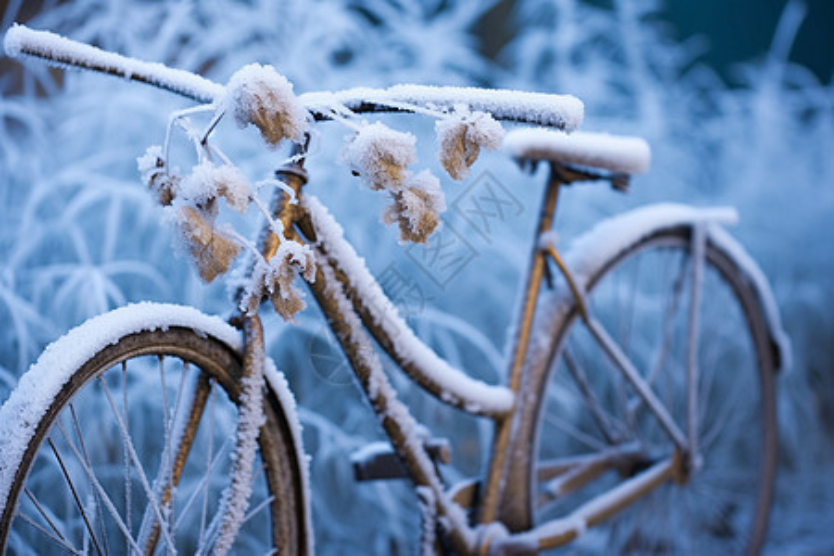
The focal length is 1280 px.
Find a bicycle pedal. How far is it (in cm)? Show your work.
Pixel: (391, 460)
Edges: (354, 466), (451, 449)
Span in the image = √((451 - 354)² + (466 - 449)²) = 98 px
Real span ≈ 11.2 cm
Distance = focal length × real span / span in the image = 1280 × 11.2 / 98 = 146.3 cm
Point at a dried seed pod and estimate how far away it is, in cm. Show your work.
Pixel: (265, 104)
Edges: (234, 75), (303, 136)
Span in the image = √((303 - 234)² + (136 - 75)²) = 92 px
Real span ≈ 7.7 cm
Distance = focal length × real span / span in the image = 1280 × 7.7 / 92 = 107.1 cm
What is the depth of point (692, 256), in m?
1.747
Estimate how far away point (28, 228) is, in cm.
150.2
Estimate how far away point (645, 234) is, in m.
1.671
